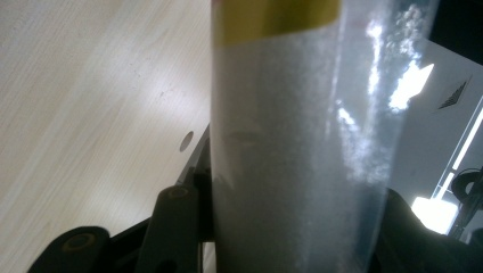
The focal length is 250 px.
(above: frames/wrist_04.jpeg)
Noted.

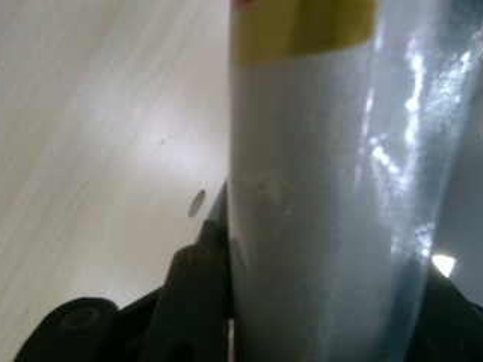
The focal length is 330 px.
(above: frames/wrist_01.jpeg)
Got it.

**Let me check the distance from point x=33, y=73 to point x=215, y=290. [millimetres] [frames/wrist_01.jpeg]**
176

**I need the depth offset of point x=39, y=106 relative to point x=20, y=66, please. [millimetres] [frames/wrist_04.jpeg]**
25

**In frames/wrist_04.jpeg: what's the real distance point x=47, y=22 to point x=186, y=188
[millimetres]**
159

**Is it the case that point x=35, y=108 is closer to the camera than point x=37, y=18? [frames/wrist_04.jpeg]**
no

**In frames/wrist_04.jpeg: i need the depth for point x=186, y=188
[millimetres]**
81

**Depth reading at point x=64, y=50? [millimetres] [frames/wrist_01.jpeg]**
191

